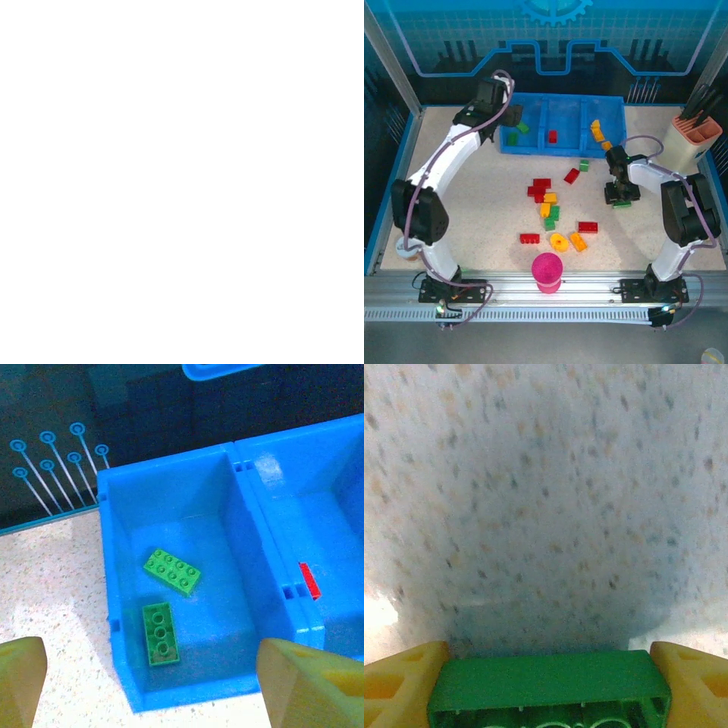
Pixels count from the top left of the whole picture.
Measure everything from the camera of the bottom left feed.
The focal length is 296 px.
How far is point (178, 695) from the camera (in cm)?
26.3
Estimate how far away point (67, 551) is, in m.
0.41
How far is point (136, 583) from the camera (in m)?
0.37
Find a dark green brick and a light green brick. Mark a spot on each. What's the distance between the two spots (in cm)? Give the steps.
Dark green brick: pixel (161, 634), depth: about 32.9 cm
Light green brick: pixel (172, 572), depth: about 35.4 cm
Gap across the image: about 6.9 cm
Depth gap = 35.4 - 32.9 = 2.5 cm
Straight-line distance = sqrt(gap across the image^2 + depth gap^2) = sqrt(6.9^2 + 2.5^2) = 7.3 cm
